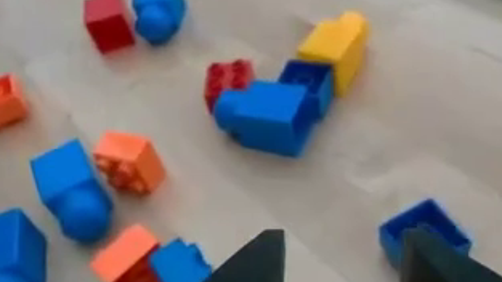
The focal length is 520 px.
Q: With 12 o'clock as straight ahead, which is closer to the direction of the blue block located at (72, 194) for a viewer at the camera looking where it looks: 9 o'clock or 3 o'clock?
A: 9 o'clock
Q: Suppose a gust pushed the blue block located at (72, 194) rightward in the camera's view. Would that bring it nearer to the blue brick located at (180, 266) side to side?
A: yes
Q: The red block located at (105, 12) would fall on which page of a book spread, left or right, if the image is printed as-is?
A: left
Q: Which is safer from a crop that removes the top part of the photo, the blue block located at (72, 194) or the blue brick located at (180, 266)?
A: the blue brick
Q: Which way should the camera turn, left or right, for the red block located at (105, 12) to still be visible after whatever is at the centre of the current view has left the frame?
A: left
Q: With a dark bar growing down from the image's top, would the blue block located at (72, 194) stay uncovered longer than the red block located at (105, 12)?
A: yes
